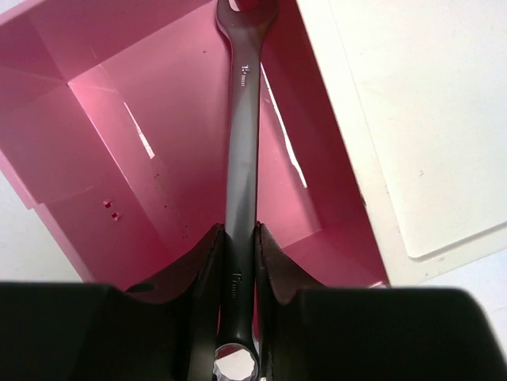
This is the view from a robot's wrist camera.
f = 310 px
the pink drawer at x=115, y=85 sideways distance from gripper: left 2.8 inches
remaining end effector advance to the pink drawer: 2.8 inches
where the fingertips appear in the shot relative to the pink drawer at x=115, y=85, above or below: below
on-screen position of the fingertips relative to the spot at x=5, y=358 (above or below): above
